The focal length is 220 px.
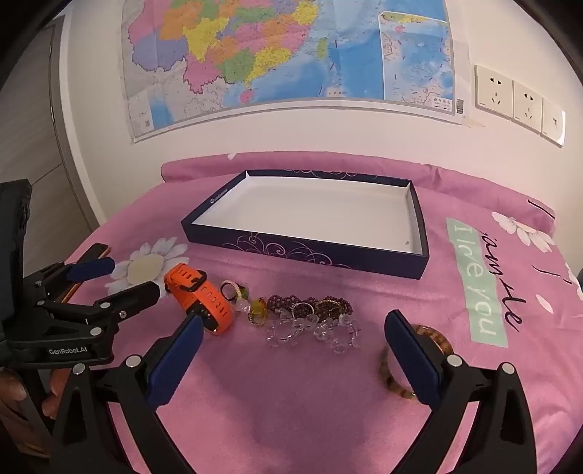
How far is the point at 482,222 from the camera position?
250mm

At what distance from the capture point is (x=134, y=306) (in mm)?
115

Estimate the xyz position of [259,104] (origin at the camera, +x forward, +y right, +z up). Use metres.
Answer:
(0.389, -0.068, 0.308)

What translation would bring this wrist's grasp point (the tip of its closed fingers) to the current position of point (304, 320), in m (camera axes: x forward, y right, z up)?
(0.048, 0.008, -0.019)

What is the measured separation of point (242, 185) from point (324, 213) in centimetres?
17.6

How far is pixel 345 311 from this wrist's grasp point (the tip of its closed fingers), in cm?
6.0

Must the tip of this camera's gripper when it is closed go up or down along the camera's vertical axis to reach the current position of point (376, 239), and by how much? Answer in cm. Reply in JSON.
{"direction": "up", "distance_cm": 5.2}

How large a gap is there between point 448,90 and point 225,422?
20.56 inches

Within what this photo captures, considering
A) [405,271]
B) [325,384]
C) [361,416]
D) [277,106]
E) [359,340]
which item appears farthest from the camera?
[277,106]

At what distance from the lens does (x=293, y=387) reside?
0.137 metres

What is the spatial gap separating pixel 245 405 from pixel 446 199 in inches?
15.00

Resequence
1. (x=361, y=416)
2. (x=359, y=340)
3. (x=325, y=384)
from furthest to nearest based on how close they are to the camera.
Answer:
(x=359, y=340) > (x=325, y=384) > (x=361, y=416)

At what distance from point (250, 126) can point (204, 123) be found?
0.447ft

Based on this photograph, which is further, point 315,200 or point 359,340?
point 315,200

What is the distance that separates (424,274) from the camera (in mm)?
201

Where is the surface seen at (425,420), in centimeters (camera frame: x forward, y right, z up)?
(9.9, 9.0, -11.4)

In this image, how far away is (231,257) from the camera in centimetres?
25.4

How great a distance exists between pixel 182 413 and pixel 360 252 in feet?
0.673

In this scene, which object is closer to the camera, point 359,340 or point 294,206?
point 359,340

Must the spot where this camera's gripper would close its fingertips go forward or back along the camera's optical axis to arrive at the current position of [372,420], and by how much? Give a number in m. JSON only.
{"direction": "back", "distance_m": 0.020}

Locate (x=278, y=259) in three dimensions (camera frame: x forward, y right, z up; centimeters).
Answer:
(24.3, -1.5, -0.8)

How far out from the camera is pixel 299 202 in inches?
13.12

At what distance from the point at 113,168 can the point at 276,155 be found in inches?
33.00

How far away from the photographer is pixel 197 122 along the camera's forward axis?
0.459m

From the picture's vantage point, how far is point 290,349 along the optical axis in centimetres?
16.1

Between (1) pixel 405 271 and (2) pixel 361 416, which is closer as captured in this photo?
(2) pixel 361 416

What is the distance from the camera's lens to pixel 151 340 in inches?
6.63
